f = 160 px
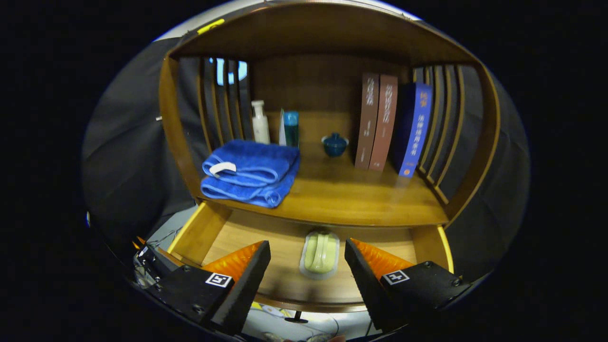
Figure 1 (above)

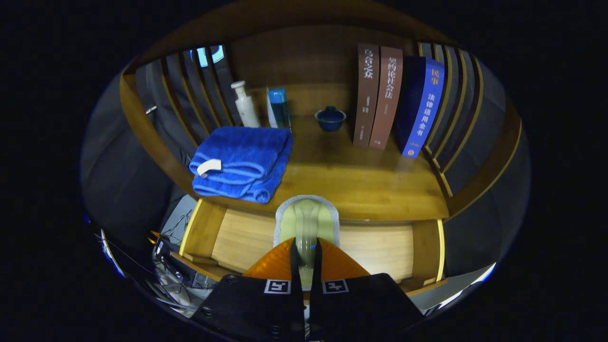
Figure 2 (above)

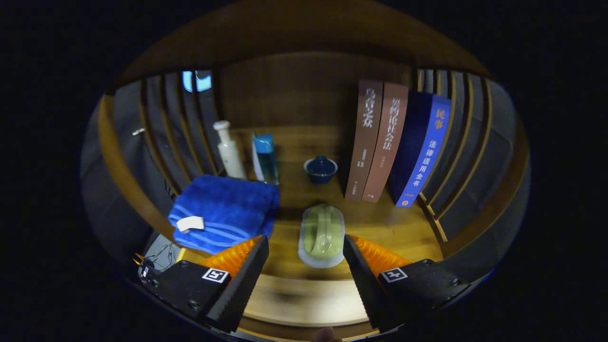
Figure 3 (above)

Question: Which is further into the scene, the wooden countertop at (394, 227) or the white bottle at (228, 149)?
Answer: The white bottle.

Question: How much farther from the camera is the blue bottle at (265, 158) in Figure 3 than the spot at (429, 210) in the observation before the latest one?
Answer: 9.3cm.

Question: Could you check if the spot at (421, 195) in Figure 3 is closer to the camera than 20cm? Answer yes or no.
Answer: No.

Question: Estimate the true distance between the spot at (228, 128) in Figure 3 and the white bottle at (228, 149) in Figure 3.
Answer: 5.0cm.

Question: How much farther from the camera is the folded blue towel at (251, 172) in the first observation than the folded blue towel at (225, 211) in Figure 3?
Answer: 5.2cm.

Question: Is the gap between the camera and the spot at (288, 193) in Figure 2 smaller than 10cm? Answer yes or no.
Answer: No.

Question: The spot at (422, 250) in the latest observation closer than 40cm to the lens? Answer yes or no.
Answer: Yes.

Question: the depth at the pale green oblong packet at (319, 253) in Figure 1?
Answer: 26.3cm.

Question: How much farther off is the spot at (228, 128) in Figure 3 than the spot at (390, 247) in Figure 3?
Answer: 6.1cm.

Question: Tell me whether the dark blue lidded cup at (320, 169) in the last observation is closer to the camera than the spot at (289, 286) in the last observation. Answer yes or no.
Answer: No.

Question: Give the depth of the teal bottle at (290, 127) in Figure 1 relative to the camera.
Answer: 36.9cm.

